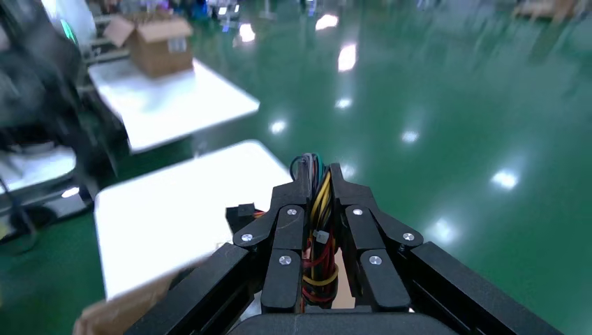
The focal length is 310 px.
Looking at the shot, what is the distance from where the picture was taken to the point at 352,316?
0.215ft

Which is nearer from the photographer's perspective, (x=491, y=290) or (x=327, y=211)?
(x=491, y=290)

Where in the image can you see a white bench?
[174,202]

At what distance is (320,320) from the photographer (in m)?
0.065

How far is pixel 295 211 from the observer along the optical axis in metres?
0.112

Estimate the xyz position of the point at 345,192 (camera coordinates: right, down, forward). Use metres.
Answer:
(0.020, 0.009, 0.129)

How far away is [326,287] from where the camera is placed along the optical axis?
0.147m

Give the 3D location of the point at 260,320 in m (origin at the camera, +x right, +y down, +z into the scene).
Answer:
(-0.008, 0.032, 0.065)

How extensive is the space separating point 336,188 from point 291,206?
2.6 centimetres

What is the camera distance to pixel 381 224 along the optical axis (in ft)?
0.347

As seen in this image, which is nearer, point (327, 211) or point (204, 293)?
point (204, 293)

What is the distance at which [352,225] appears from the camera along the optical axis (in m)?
0.104

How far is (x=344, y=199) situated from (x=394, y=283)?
4.8 cm

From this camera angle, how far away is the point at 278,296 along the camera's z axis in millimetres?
75

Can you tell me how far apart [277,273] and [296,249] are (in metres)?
0.011

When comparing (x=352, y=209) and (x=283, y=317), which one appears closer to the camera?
(x=283, y=317)

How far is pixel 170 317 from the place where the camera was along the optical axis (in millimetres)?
71
